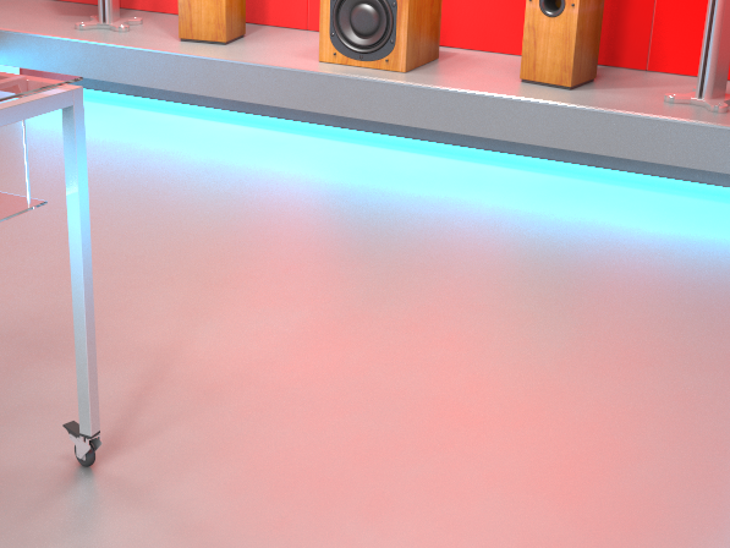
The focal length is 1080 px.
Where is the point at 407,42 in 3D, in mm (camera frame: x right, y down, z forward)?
(157, -850, 3941)

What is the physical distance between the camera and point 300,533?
1.76m

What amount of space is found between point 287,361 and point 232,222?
900mm

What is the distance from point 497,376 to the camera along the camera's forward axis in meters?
2.29

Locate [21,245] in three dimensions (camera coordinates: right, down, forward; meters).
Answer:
(-0.91, -0.08, 2.90)

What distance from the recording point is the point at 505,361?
2.36 metres

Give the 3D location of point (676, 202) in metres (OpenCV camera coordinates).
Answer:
(1.00, -0.23, 3.46)

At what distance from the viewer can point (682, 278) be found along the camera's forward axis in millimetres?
2850

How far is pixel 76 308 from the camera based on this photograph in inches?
70.4

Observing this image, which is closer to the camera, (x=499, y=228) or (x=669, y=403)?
(x=669, y=403)

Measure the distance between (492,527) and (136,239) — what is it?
153 cm

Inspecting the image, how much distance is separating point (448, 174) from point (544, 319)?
1187mm

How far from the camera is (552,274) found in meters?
2.84

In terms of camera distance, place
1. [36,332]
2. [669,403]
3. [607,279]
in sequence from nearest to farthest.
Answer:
[669,403] → [36,332] → [607,279]

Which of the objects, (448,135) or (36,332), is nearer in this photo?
(36,332)

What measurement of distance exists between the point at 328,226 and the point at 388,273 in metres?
0.38

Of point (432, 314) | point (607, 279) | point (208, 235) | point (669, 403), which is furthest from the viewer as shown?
point (208, 235)

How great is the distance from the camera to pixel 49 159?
3.64m

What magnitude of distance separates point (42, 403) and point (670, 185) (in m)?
2.31

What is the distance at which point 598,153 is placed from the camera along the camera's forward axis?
141 inches

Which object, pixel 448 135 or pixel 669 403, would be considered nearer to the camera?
pixel 669 403

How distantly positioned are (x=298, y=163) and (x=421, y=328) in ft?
4.46

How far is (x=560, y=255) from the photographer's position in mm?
2978
